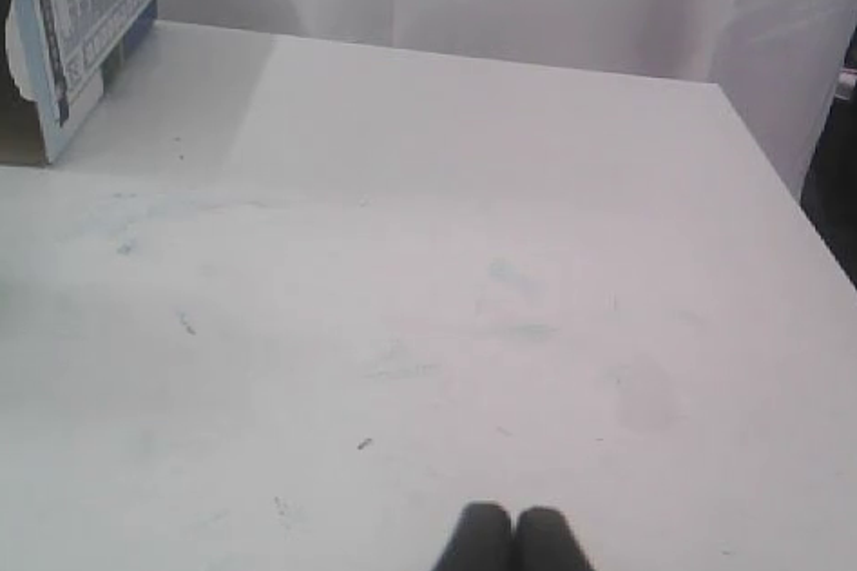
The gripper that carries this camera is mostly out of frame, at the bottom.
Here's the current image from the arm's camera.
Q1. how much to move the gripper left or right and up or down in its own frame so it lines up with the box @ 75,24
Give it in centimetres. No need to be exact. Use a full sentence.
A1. The in-plane displacement from the gripper axis to the box @ 75,24 amounts to 21 centimetres to the left and 6 centimetres up.

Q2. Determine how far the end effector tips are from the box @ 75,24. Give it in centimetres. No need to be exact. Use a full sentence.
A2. Right now, the box @ 75,24 is 42 centimetres from the gripper tips.

